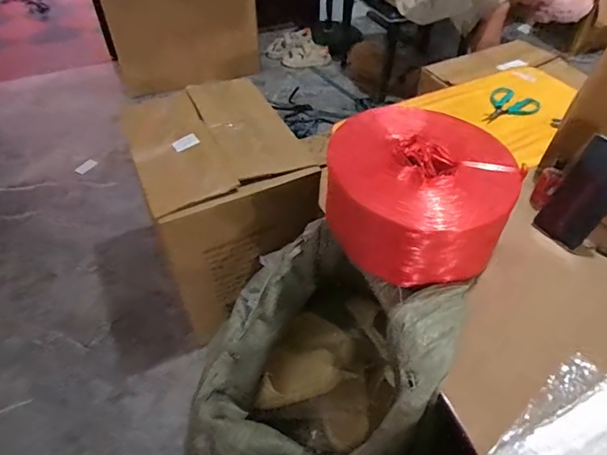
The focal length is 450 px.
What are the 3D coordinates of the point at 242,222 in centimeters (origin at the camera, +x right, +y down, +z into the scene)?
(-14.7, -1.3, 108.5)

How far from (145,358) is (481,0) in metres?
1.978

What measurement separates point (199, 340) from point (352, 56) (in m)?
1.859

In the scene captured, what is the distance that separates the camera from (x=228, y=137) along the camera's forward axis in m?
1.163

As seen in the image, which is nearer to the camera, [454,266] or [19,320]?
[454,266]

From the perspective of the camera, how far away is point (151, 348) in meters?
1.327

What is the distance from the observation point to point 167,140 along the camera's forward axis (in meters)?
1.111

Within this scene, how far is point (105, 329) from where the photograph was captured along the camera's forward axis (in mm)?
1381

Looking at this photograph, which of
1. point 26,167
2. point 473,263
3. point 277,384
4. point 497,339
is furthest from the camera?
point 26,167

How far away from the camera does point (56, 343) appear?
1365 millimetres

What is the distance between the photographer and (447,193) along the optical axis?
0.600 meters

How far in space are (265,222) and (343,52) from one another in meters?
1.729

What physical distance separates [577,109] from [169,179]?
2.934ft

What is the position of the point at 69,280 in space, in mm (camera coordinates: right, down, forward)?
(-753, 170, 1450)

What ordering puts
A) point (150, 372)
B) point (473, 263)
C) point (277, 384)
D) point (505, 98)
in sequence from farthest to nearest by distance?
1. point (150, 372)
2. point (505, 98)
3. point (277, 384)
4. point (473, 263)

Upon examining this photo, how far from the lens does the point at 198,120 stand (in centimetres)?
114.7

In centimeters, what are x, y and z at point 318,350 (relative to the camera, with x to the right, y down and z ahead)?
(2.9, 24.4, 89.4)

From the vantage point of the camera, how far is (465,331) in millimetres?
586

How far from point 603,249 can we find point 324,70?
6.849 feet

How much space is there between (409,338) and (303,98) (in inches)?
79.06

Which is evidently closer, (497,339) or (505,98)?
(497,339)

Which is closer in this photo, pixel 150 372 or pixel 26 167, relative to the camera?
pixel 150 372

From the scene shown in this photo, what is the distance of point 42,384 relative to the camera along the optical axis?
1313mm
